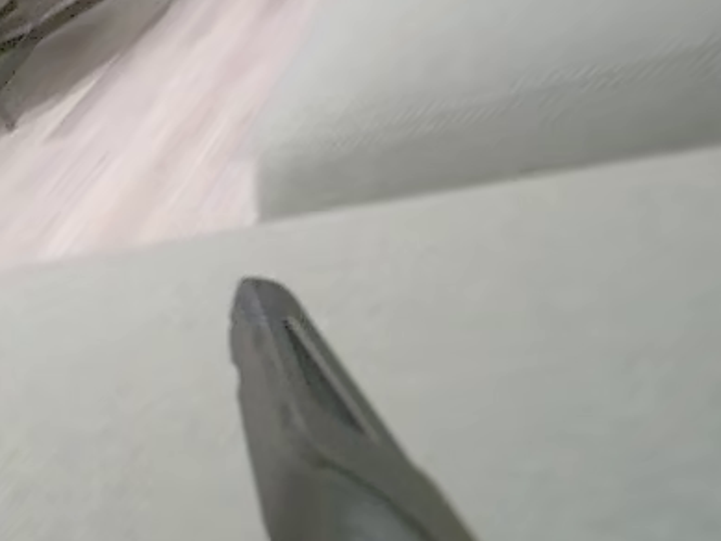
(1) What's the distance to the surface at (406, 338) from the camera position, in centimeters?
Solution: about 33.4 centimeters
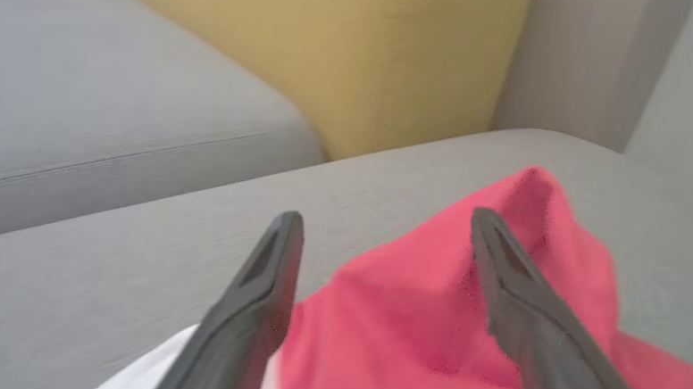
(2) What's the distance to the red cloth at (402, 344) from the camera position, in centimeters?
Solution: about 14.3 centimeters
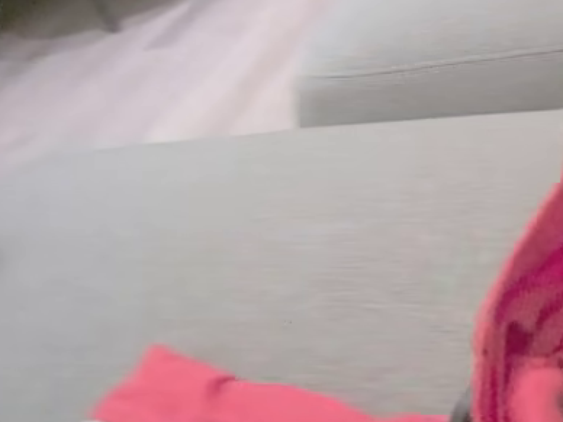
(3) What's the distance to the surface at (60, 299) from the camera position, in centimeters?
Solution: about 46.1 centimeters
